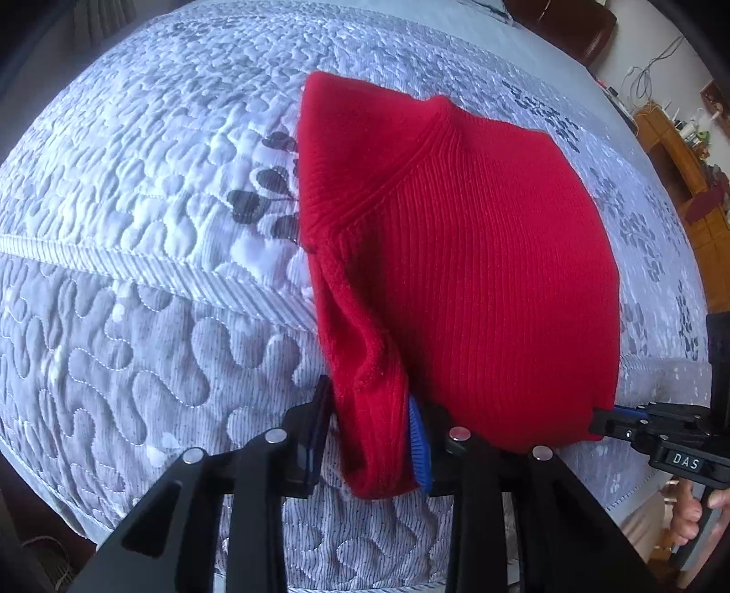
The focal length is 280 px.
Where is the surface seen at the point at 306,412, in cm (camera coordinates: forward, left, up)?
(8.4, 1.9, -3.3)

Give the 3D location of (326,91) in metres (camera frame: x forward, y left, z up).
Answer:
(0.121, 0.021, 0.124)

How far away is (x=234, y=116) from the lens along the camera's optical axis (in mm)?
153

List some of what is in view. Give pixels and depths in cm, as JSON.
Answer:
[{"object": "red ribbed knit garment", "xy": [456, 273], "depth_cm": 11.4}, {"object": "quilted grey-white bedspread", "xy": [136, 227], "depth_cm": 11.0}]

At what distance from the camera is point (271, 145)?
15.0 cm

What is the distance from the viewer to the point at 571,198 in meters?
0.150

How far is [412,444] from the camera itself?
0.274 feet

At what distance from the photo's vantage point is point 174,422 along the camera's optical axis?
9.3 cm

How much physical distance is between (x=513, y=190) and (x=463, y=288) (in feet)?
0.273

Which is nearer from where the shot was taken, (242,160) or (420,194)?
(420,194)

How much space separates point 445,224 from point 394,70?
26.6 centimetres

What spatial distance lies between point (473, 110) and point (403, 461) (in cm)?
34.2

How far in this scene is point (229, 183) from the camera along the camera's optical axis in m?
0.133

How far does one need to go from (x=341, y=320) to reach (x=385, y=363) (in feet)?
0.071

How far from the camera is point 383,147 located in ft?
0.386

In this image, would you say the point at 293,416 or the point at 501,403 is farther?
the point at 501,403

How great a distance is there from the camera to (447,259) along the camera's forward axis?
0.113 metres

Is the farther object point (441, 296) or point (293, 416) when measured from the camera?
point (441, 296)
